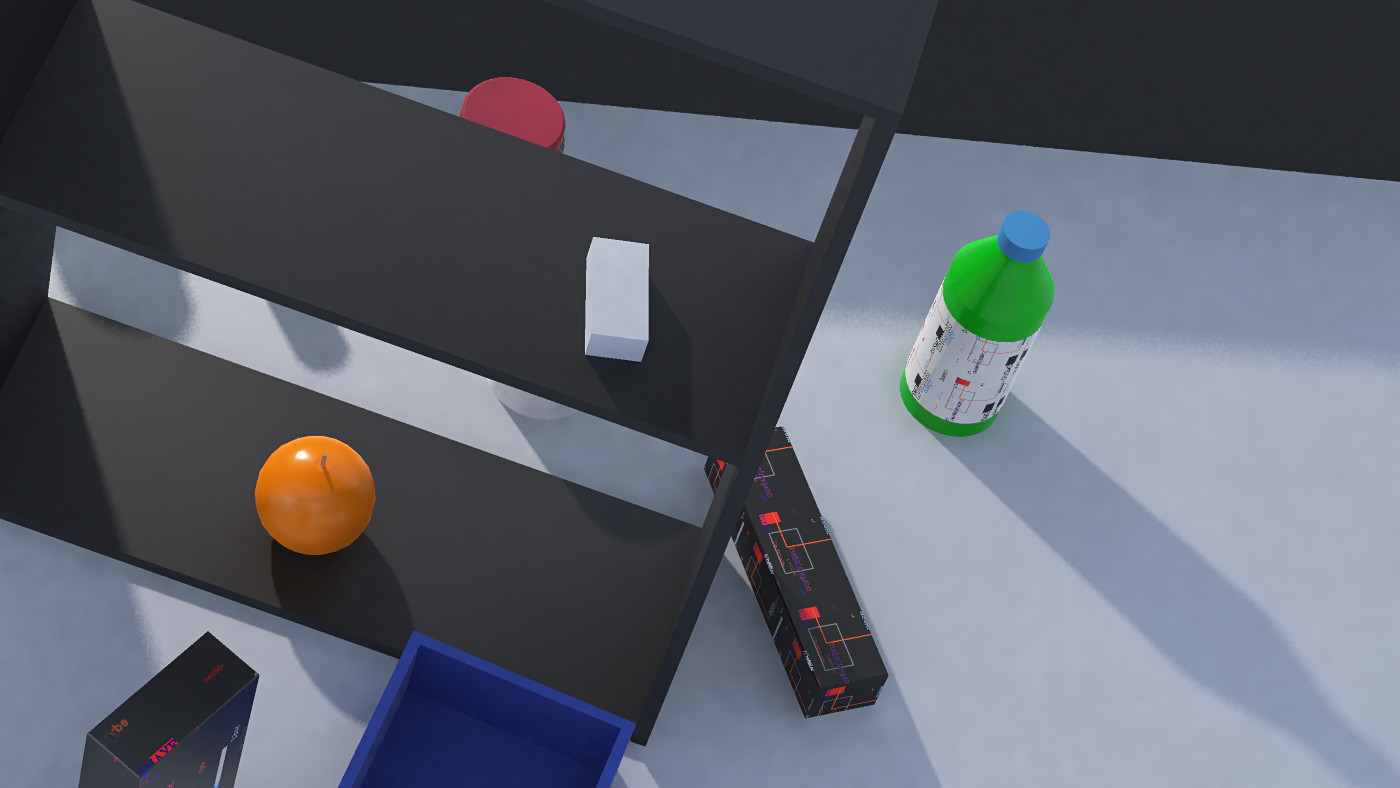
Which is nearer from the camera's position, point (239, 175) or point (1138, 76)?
point (239, 175)

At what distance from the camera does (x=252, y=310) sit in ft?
7.388

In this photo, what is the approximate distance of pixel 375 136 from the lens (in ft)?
6.456

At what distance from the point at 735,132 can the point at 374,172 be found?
516 mm

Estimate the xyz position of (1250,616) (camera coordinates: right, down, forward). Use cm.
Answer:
(34.8, 14.1, 228.2)

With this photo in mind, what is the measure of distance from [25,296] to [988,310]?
0.582m

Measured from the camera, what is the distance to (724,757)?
213.6 centimetres

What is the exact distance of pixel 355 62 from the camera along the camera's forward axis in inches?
99.00

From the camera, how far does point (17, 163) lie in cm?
190.4

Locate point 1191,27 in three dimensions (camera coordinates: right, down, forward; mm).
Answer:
(346, -258, 2538)

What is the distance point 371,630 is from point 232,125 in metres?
0.338

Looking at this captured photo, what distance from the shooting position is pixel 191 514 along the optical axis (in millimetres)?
2143

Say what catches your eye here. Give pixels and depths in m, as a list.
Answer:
- block [617,299]: 1.914 m

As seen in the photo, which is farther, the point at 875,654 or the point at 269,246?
the point at 875,654

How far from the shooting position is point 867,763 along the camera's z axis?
215.6 centimetres

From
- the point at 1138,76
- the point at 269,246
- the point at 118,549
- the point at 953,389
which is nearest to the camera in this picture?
the point at 269,246

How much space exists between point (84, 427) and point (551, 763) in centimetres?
34.8

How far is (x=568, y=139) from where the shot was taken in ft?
7.841
